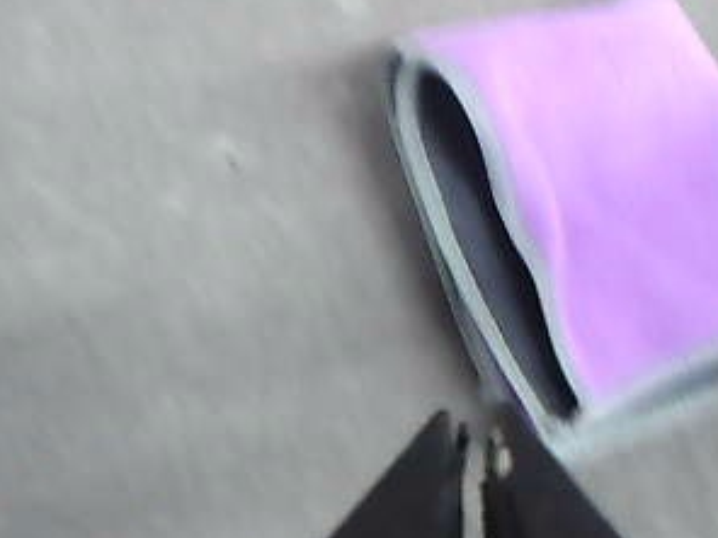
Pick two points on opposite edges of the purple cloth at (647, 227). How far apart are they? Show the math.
True size ≈ 12.3 cm
Endpoints: (540, 13), (714, 359)
Size in the image = √((714 − 540)² + (359 − 13)²) = 387 px
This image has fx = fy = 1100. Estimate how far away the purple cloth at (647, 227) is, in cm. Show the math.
Distance from the camera = focal length × true size ÷ size in the image = 1100 × 12.3 ÷ 387 = 35.0 cm
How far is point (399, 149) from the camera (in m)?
0.336
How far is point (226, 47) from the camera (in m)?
0.337
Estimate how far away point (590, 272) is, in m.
0.333
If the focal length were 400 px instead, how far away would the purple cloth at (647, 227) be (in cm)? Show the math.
Distance from the camera = focal length × true size ÷ size in the image = 400 × 12.3 ÷ 387 = 12.7 cm
